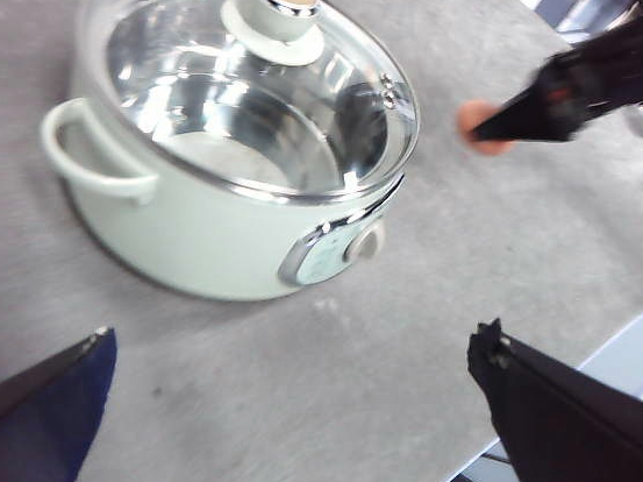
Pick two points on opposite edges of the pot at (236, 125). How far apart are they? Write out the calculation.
Real size ≈ 22.0 cm
Edges: (73, 77), (398, 186)
Size in pixels = √((398 − 73)² + (186 − 77)²) = 343 px
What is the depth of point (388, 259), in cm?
49.4
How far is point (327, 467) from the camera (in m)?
0.361
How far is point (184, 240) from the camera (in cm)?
32.9
